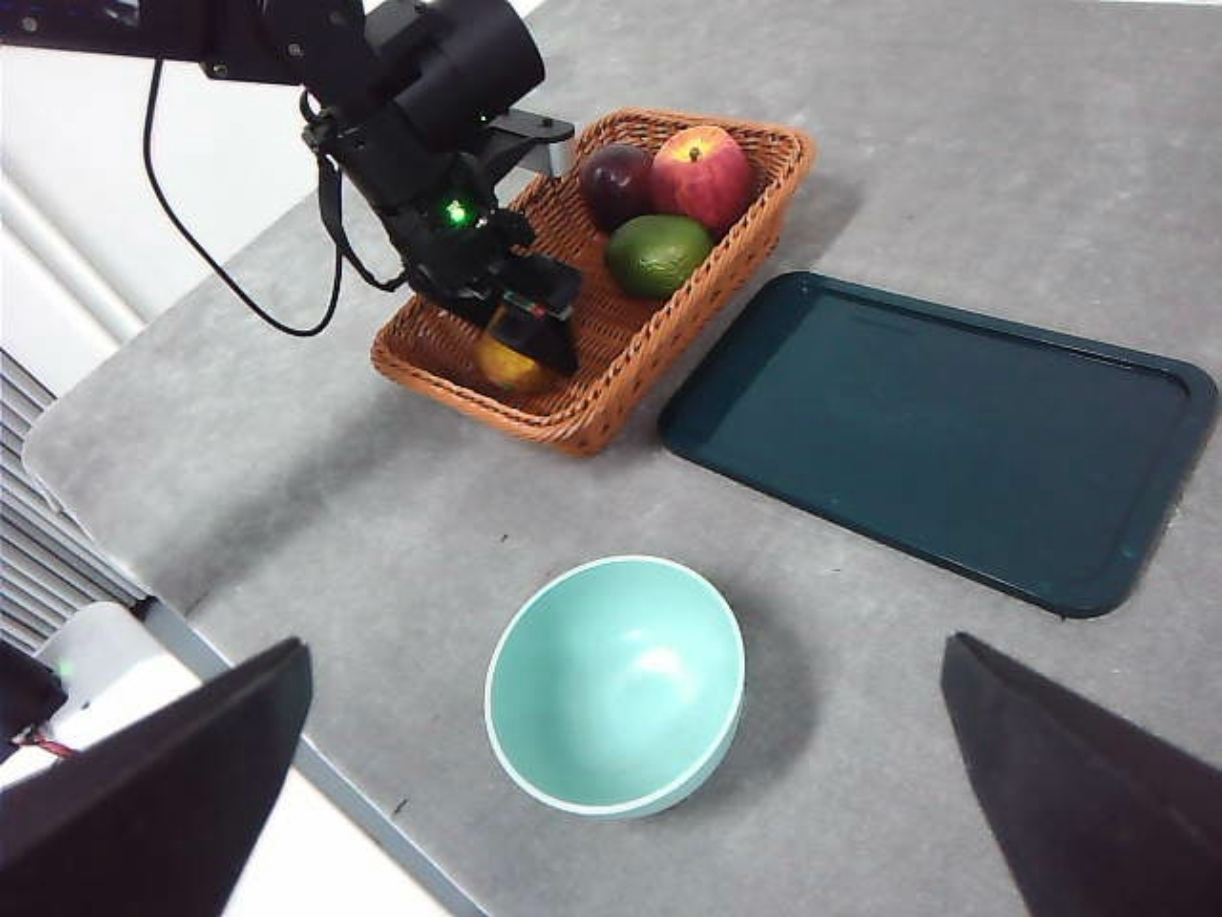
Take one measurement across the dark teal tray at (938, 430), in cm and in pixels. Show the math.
Actual size ≈ 26.9 cm
Opposite edges: (728, 328), (1173, 509)
Size in pixels = √((1173 - 728)² + (509 - 328)²) = 480 px
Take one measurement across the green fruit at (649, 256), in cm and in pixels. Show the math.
Actual size ≈ 6.2 cm
Opposite edges: (620, 287), (686, 217)
Size in pixels = √((686 - 620)² + (287 - 217)²) = 96 px
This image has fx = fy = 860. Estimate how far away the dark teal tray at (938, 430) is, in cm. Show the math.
Distance from the camera = focal length × actual size / size in pixels = 860 × 26.9 / 480 = 48.2 cm
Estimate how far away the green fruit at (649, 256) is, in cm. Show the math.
Distance from the camera = focal length × actual size / size in pixels = 860 × 6.2 / 96 = 55.5 cm
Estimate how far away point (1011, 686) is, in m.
0.103
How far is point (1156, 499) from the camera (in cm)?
40.8
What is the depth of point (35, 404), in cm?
136.4
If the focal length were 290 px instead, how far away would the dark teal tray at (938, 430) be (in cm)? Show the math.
Distance from the camera = focal length × actual size / size in pixels = 290 × 26.9 / 480 = 16.3 cm
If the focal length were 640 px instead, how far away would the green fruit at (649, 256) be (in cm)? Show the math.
Distance from the camera = focal length × actual size / size in pixels = 640 × 6.2 / 96 = 41.3 cm
